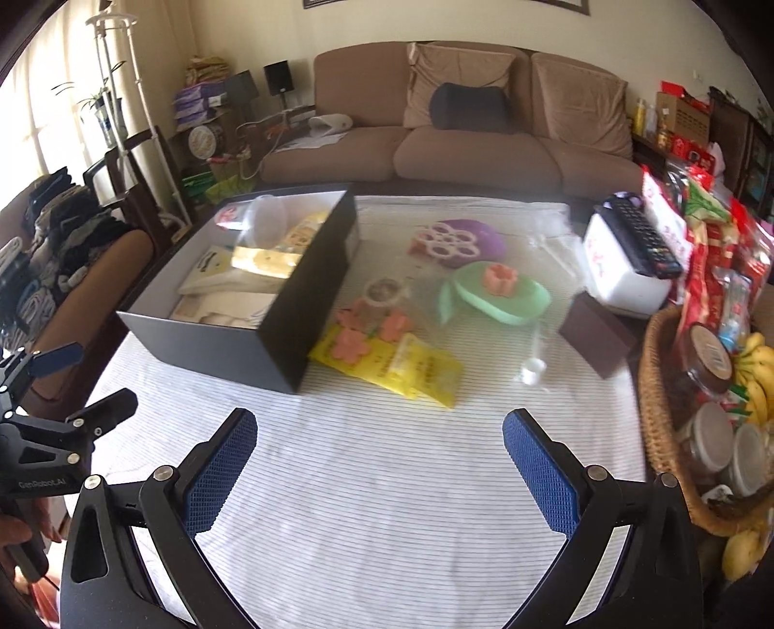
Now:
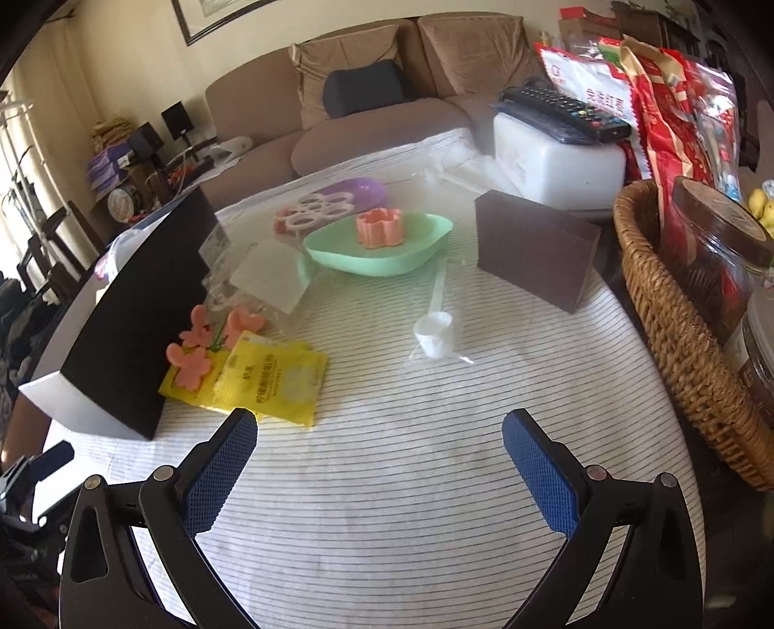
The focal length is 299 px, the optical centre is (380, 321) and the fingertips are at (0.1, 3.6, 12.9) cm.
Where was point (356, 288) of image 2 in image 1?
[481, 322]
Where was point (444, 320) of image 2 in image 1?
[541, 365]
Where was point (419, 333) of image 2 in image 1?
[526, 369]
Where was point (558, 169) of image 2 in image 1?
[625, 283]
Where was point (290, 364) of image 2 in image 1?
[443, 366]
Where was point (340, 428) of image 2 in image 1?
[468, 413]
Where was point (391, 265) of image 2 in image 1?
[517, 321]
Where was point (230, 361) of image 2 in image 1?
[403, 353]
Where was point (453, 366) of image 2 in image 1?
[537, 391]
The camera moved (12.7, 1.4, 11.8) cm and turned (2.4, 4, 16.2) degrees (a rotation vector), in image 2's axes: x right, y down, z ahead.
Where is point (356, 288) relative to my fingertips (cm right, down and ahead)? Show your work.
Same point in image 1: (481, 322)
Lens distortion: small
Without the rotation = (481, 322) rotated by (-2.4, -4, -16.2) degrees = (457, 309)
Parallax in x = 457 - 356 = 101 px
Pixels from centre = 457 - 380 = 77 px
Depth = (focal length * move right - pixels from centre * move ahead) / parallax = (299 * 12.7 - 77 * 11.8) / 101 = (3797.3 - 908.6) / 101 = 2888.7 / 101 = 28.6 cm
Right of the camera = (x - centre x) * depth / focal length = (356 - 380) * 28.6 / 299 = -2.3 cm
Down from the camera = (y - centre y) * depth / focal length = (288 - 321) * 28.6 / 299 = -3.2 cm
From the fingertips = (right, down, depth) - fingertips = (-2.3, -3.2, 28.6) - (0.1, 3.6, 12.9) = (-2.4, -6.8, 15.7) cm
If I closed now, would that point be between the fingertips? no
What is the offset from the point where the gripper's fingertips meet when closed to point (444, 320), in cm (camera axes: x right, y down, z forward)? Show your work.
Same point in image 1: (541, 365)
Lens distortion: too large to triangulate
Depth by eye ≈ 19.5 cm
Right of the camera = (x - centre x) * depth / focal length = (444 - 380) * 19.5 / 299 = 4.2 cm
Down from the camera = (y - centre y) * depth / focal length = (320 - 321) * 19.5 / 299 = -0.1 cm
From the fingertips = (right, down, depth) - fingertips = (4.2, -0.1, 19.5) - (0.1, 3.6, 12.9) = (4.1, -3.7, 6.6) cm
If I closed now, would that point be between the fingertips? no
